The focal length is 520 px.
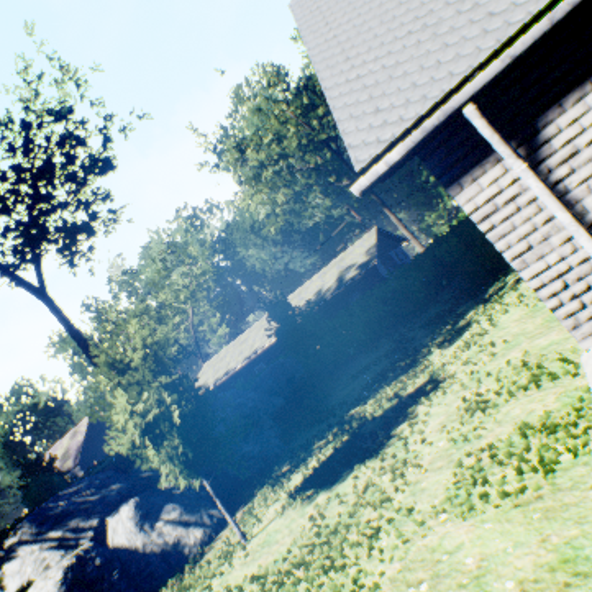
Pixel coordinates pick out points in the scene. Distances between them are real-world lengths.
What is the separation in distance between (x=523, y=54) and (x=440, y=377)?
8.40 m

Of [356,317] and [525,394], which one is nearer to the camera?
[525,394]

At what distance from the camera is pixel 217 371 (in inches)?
1789

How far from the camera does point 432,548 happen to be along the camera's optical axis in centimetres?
574

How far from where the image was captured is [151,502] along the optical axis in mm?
12717

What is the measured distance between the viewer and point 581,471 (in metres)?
5.33

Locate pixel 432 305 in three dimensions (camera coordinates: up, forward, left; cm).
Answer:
(-48, 2591, -614)

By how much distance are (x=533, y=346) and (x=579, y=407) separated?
3302 mm

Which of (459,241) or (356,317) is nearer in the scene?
(459,241)

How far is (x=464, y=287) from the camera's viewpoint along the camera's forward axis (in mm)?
23413

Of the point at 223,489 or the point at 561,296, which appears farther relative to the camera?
the point at 223,489

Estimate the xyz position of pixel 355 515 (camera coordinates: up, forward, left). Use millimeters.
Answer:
(-3207, 7873, -792)

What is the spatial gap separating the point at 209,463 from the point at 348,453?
2.95 m

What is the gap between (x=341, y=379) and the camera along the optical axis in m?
23.3

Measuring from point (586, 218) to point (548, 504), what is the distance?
2.59 metres

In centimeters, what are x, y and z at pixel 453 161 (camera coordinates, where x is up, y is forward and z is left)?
(130, 537, -147)

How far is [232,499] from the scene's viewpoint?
48.1ft

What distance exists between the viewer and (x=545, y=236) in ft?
17.2

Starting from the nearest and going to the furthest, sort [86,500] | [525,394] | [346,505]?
[525,394]
[346,505]
[86,500]

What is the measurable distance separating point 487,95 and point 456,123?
1.11 ft

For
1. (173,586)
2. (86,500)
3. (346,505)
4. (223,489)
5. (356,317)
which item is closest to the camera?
(346,505)

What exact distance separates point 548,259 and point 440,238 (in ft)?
69.6

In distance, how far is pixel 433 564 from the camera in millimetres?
5423
